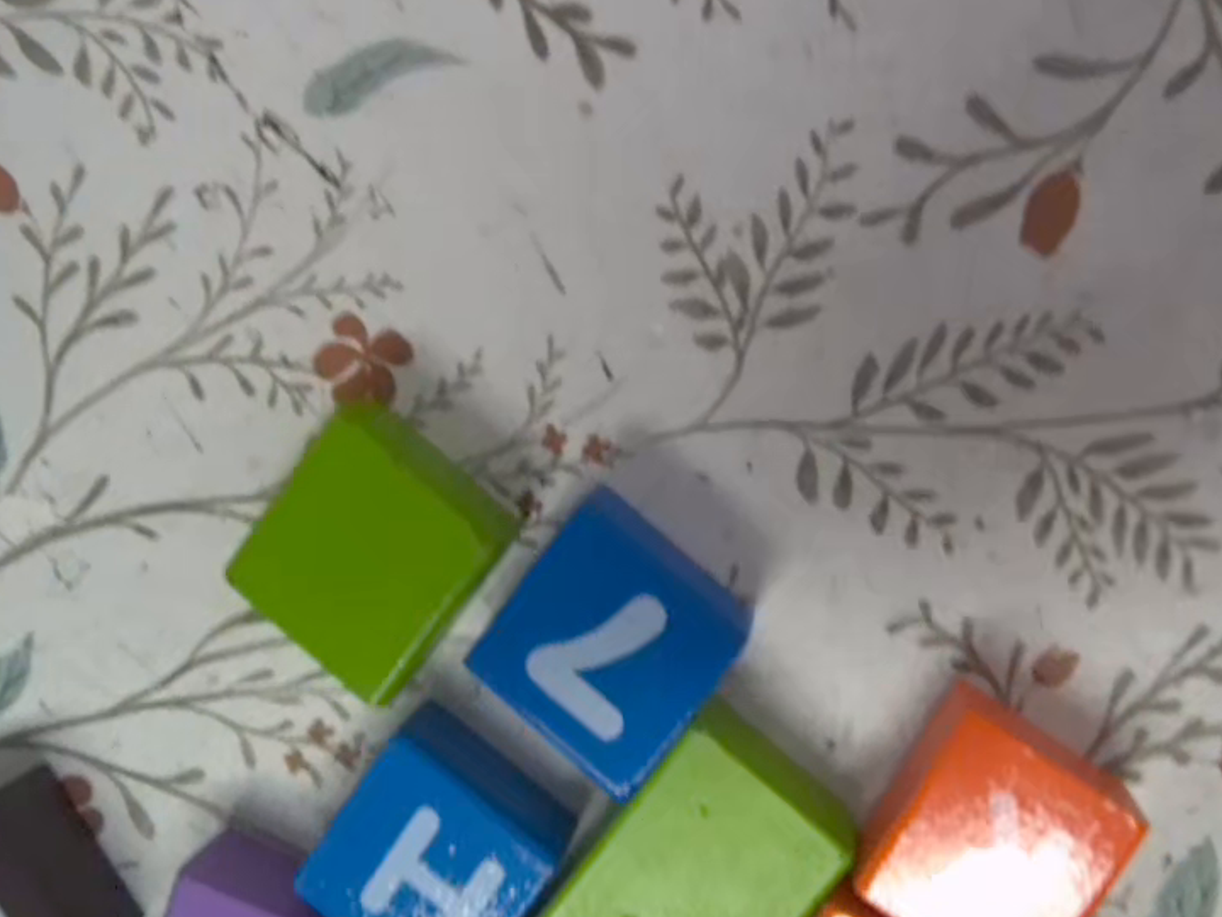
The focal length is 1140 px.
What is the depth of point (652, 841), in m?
0.161
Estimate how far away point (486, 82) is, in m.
0.165
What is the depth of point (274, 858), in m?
0.180
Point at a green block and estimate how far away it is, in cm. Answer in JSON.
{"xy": [369, 554], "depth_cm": 16.1}
